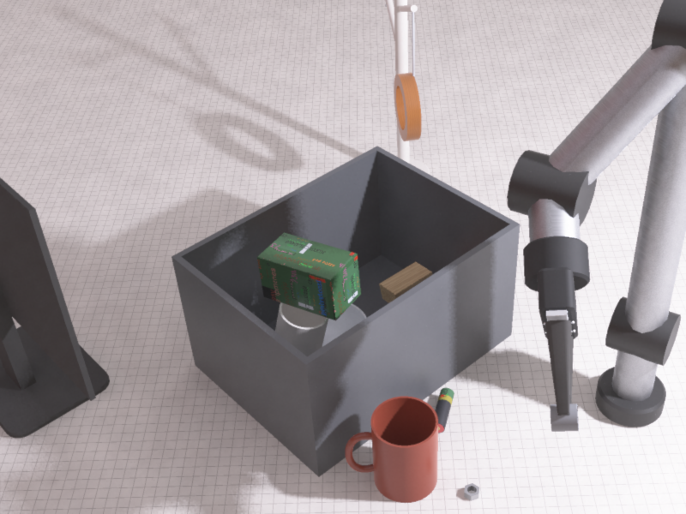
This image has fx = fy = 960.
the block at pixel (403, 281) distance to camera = 143 centimetres
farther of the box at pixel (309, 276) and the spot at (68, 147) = the spot at (68, 147)
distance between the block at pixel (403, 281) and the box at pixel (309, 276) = 18 centimetres
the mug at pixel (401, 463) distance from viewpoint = 122 centimetres
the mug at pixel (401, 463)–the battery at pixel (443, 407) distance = 17 centimetres
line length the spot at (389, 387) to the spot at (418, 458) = 14 centimetres
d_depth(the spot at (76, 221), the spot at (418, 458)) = 59 centimetres
